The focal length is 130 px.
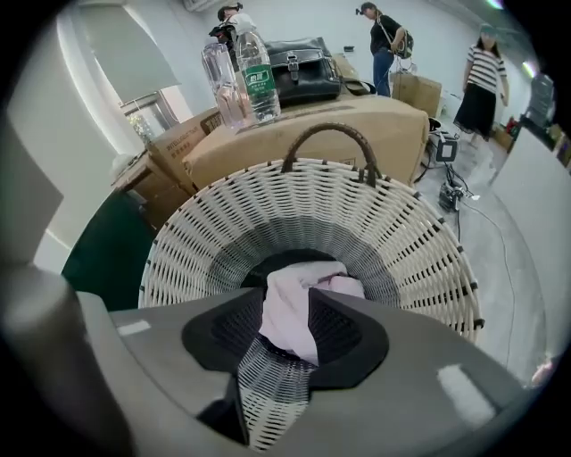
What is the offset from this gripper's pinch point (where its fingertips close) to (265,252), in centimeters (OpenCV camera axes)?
(-5.0, 2.3, 25.3)

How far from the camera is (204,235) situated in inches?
10.15

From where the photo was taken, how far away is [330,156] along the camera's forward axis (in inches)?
9.06

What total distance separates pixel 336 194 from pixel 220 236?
0.249m

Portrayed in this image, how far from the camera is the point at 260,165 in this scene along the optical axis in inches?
8.11

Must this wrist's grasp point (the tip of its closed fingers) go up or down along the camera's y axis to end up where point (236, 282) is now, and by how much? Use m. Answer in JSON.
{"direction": "down", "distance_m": 0.110}

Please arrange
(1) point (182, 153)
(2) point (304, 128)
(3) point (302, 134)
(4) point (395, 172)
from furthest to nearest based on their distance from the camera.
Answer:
(1) point (182, 153)
(4) point (395, 172)
(2) point (304, 128)
(3) point (302, 134)

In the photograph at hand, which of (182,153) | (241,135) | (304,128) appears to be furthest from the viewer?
(182,153)

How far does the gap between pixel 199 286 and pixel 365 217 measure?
35.2 cm

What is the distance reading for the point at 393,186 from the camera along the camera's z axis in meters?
0.137

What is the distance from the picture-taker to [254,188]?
23.4 cm

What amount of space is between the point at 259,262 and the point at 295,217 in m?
0.181

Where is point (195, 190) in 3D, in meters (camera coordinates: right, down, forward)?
(-0.372, -0.137, 0.485)

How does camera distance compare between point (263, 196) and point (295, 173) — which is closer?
point (295, 173)

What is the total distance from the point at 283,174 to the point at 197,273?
268 mm

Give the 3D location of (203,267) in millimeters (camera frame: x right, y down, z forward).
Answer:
(-186, 98, 269)

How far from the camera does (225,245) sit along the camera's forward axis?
0.972 ft

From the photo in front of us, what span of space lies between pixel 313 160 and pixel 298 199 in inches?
3.15

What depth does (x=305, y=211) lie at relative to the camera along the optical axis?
262 mm

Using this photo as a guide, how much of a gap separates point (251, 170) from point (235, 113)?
7.38 inches

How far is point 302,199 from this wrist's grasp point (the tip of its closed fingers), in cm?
17.1

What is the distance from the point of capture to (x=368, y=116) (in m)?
0.175

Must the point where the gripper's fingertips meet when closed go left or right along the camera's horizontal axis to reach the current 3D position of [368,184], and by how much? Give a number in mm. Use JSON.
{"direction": "right", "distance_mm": 115}

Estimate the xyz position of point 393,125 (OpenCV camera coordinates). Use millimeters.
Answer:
(198, -182, 175)

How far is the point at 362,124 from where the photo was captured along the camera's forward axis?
186 millimetres

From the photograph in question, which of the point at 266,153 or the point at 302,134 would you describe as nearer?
the point at 302,134
